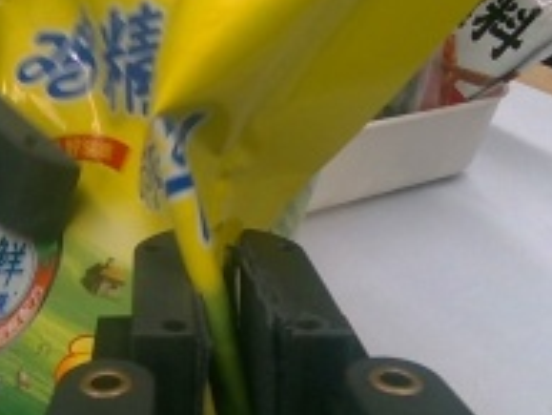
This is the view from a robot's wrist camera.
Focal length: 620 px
- How far does pixel (233, 150) lie from the point of view of this shot? Tell me briefly.
- It's roughly 10.7 cm from the lens.
- Could you check which is nearer to the camera, the pouch near (244, 27) or pixel (527, 279)? Tell me briefly.
- Looks like the pouch near (244, 27).
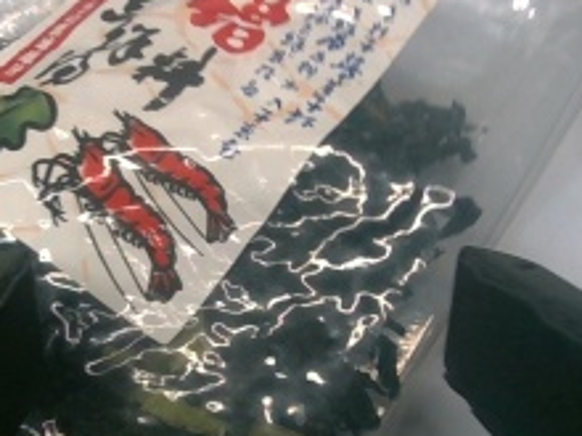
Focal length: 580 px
- How far does the seaweed bag near (165, 252) lie from the point of view of this shot? Tell me briefly.
- It's roughly 10.6 cm from the lens.
